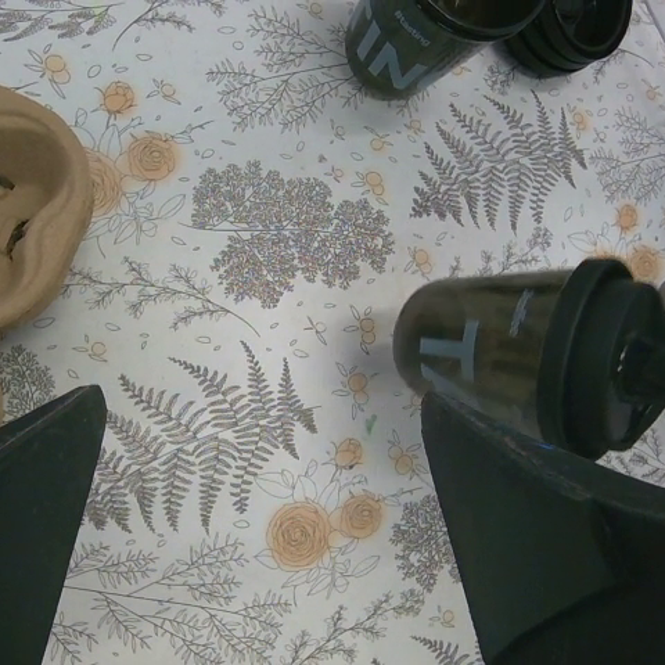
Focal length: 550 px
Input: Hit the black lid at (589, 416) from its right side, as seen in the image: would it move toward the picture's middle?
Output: yes
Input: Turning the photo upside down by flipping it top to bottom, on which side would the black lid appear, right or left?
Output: right
